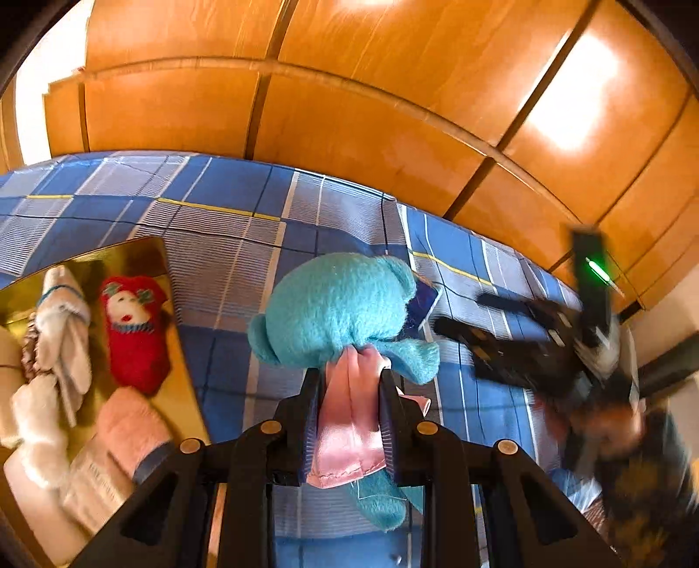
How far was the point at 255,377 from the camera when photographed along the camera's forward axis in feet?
0.631

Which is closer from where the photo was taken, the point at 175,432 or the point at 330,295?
the point at 330,295

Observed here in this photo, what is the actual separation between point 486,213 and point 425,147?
0.191m

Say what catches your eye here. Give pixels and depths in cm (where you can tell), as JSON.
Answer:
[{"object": "gold box", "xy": [171, 333], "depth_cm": 18.4}, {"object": "white plush", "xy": [61, 315]}, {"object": "red plush doll", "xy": [136, 332], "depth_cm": 14.7}, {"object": "blue plaid bed cover", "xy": [227, 236], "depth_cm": 25.5}, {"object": "teal plush toy", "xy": [337, 306], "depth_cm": 11.9}]

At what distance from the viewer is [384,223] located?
359mm

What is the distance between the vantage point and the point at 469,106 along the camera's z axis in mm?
287

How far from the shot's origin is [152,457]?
10.5 centimetres

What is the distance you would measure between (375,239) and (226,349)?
22.6cm

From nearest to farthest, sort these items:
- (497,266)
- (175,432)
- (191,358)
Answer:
(175,432) → (191,358) → (497,266)

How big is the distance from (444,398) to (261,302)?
7.66 inches

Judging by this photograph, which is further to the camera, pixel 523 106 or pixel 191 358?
pixel 523 106

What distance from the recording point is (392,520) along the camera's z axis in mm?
141

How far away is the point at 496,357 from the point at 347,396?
0.336 feet

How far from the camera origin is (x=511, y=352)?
0.147m

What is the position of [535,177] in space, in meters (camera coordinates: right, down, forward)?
(0.352, -0.238, 0.369)

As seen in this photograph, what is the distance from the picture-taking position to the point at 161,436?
0.119 meters

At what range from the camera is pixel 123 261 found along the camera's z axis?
168 mm

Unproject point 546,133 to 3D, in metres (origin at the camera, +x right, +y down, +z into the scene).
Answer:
(0.339, -0.291, 0.290)
